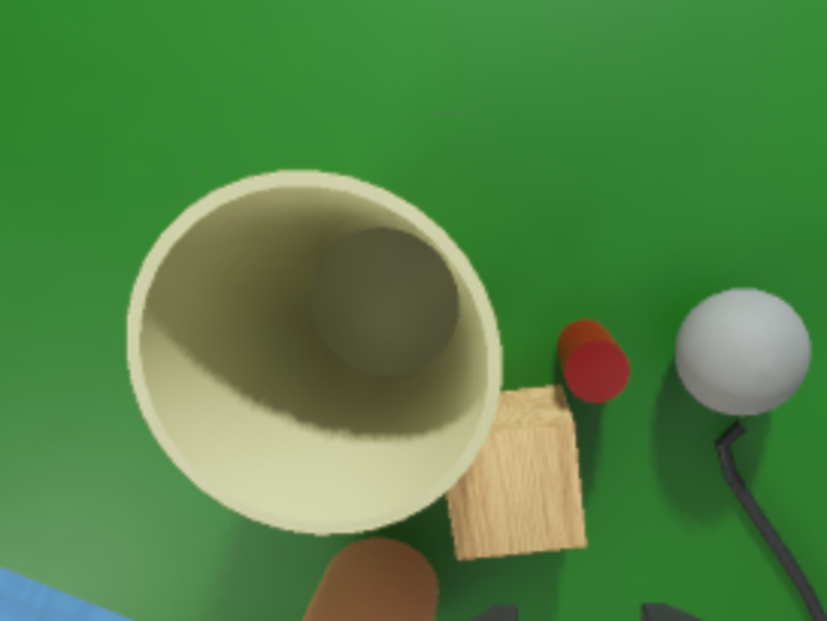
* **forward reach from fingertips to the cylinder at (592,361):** 95 millimeters.
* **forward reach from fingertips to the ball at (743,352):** 90 millimeters.
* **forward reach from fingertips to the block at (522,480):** 89 millimeters.
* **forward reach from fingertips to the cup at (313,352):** 114 millimeters.
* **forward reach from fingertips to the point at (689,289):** 130 millimeters.
